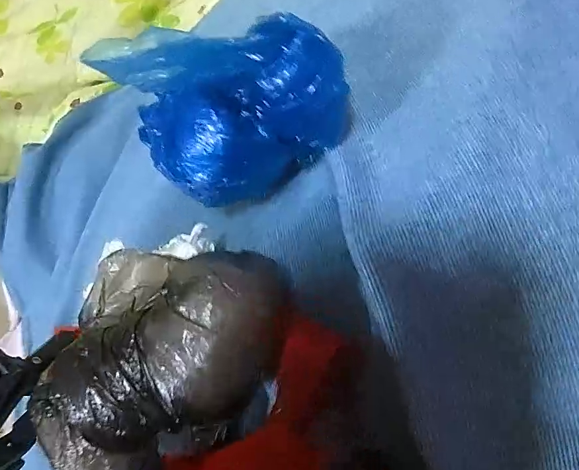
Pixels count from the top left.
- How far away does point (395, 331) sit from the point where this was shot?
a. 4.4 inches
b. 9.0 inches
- a
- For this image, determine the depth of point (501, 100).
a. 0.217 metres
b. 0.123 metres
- b
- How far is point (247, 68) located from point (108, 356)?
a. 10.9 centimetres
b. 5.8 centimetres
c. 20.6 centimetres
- a
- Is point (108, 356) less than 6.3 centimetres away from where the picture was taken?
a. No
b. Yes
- a
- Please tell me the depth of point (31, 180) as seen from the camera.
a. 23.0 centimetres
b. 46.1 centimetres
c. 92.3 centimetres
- b
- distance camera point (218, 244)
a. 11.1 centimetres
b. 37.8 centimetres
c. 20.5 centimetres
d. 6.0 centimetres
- c
